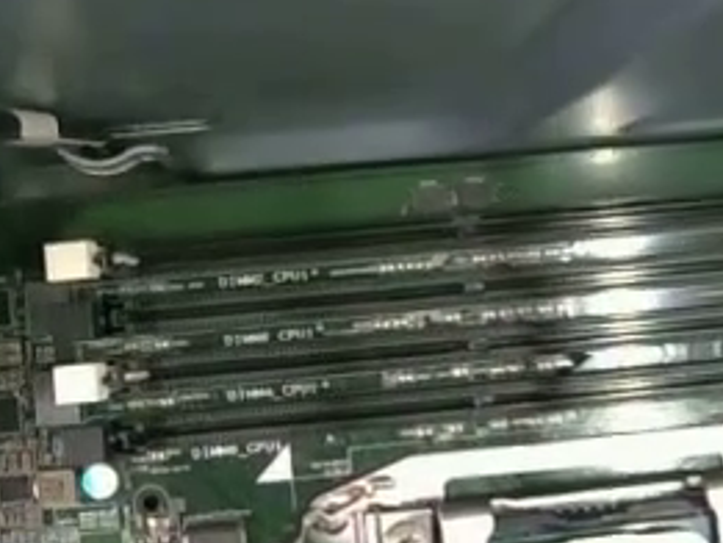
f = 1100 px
How far into the scene is the point at (6, 45), counting from the camera? [inches] Tell me briefly. -> Its depth is about 4.6 inches.
Distance of the point at (502, 184) from the lens? [inches] Tell me briefly. -> Maybe 8.2 inches.
The point at (530, 444) to the point at (616, 505), how far? [inches] Tell me briefly. -> ~0.7 inches
I'm checking: the point at (616, 505) further than 4 inches from the camera? Return a boolean. -> True
Estimate how far from the lens the point at (530, 444) is. [inches] Tell me briefly. -> Close to 8.1 inches.
